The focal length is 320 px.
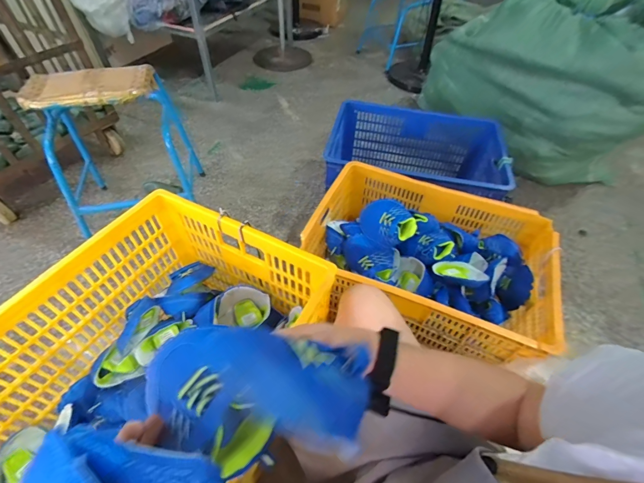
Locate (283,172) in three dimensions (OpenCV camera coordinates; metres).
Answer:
(-0.173, -0.310, 1.451)

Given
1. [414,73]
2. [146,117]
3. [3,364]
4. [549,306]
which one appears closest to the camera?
[3,364]

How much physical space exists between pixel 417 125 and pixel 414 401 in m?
1.17

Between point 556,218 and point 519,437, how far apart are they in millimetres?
1300

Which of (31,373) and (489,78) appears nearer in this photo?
(31,373)

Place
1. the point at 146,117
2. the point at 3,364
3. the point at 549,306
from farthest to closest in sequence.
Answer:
1. the point at 146,117
2. the point at 549,306
3. the point at 3,364

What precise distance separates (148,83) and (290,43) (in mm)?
1889

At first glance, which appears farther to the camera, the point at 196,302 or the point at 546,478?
the point at 196,302

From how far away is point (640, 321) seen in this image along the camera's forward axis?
1.03 metres

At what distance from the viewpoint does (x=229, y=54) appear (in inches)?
92.62

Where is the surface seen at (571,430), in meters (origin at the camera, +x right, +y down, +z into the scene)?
(0.220, 0.167, 0.285)

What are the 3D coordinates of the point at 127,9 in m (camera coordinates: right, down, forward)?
(-0.972, -1.158, 1.607)

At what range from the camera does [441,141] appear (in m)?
1.33

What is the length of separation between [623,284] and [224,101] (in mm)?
2041

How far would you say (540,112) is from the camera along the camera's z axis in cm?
120.5

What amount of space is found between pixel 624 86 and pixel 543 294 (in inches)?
32.03

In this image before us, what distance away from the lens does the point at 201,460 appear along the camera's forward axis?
20.4cm

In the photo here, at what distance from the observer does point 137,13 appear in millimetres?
1598

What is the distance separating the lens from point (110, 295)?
2.375 ft

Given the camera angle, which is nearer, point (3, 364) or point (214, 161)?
point (3, 364)

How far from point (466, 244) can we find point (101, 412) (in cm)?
98.5

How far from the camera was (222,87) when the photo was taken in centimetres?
187.9

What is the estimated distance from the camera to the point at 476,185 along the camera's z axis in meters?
1.00
